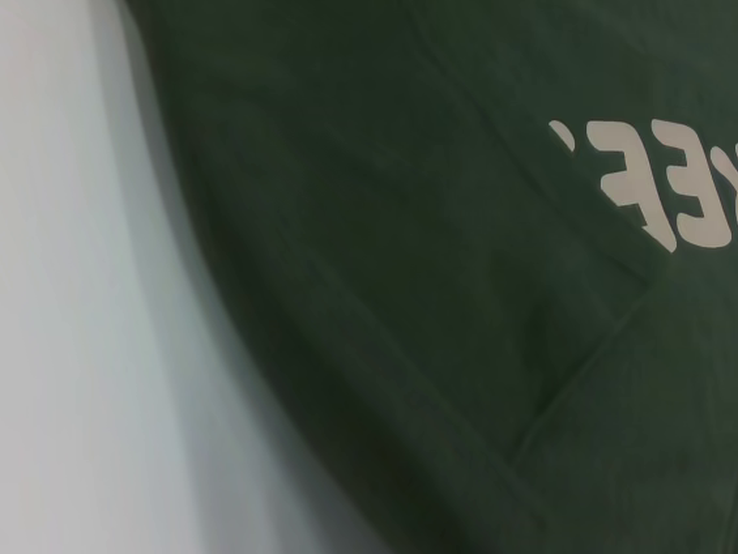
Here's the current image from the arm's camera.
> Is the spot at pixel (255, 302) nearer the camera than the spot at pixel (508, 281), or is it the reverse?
spot at pixel (255, 302)
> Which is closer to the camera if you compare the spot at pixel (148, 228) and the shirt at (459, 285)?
spot at pixel (148, 228)
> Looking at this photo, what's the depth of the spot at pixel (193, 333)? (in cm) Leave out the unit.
18.2
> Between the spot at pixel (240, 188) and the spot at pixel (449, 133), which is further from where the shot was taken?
spot at pixel (449, 133)
